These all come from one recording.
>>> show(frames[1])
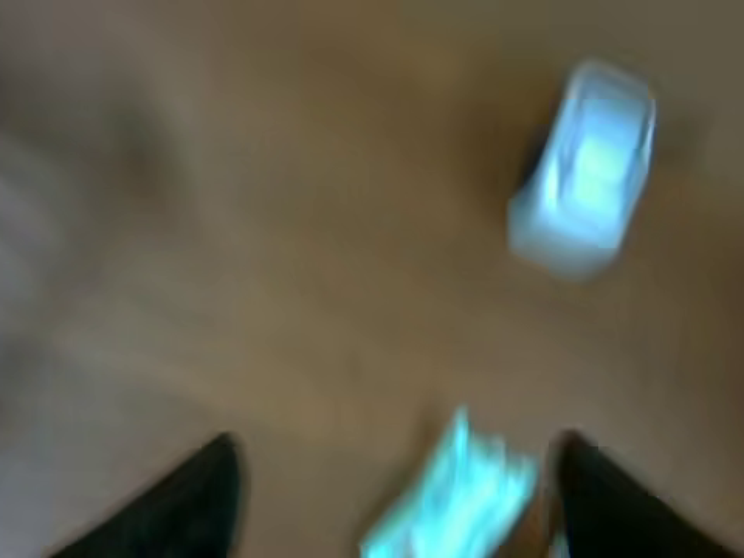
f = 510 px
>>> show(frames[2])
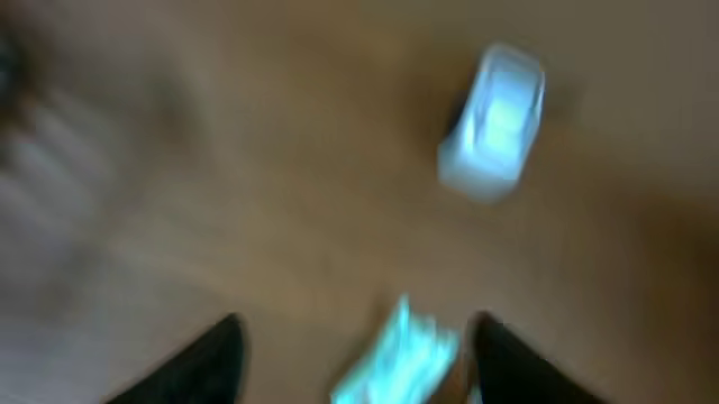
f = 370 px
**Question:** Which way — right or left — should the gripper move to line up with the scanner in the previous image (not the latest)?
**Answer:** right

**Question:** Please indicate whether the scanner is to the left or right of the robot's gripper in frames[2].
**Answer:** right

